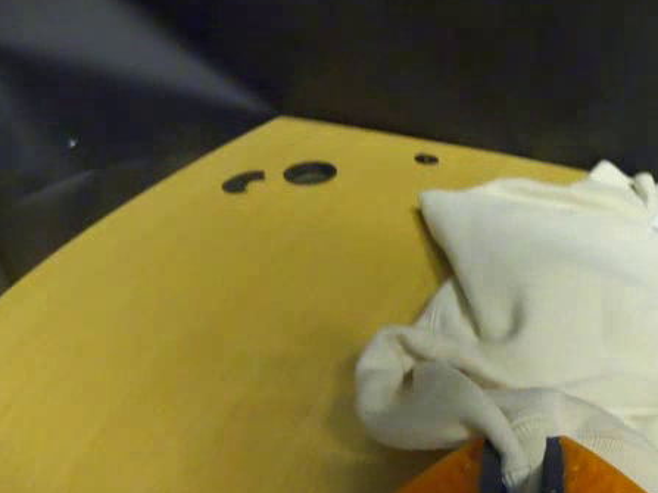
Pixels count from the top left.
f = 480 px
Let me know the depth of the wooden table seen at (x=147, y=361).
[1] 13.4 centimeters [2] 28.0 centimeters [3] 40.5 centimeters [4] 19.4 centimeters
[2]
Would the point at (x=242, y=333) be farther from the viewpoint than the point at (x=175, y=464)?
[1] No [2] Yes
[2]
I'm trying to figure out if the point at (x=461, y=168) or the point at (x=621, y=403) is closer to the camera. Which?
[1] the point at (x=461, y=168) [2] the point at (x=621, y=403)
[2]
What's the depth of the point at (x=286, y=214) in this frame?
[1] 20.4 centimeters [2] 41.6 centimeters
[2]
